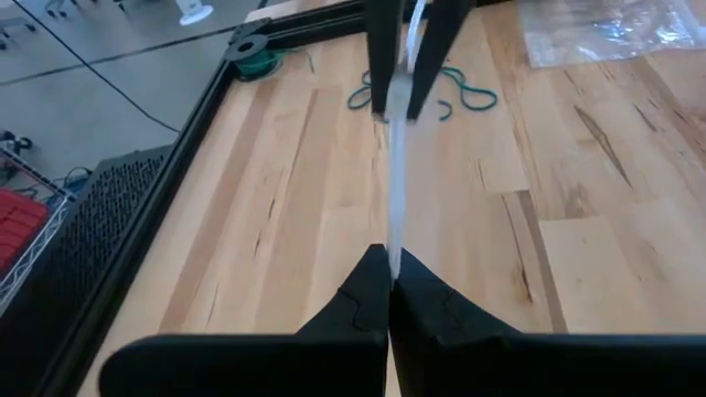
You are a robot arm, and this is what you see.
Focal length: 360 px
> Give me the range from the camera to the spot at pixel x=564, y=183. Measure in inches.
11.1 in
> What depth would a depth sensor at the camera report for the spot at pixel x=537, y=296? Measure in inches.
9.3 in
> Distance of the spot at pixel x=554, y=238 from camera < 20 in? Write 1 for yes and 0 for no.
1
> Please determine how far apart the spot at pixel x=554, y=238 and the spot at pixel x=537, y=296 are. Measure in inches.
1.9 in
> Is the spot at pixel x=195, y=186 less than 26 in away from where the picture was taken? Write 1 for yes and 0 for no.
1
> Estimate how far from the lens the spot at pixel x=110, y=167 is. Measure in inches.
30.3 in
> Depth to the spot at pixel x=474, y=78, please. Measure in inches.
15.5 in
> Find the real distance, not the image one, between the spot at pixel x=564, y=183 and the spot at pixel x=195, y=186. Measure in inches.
14.5 in
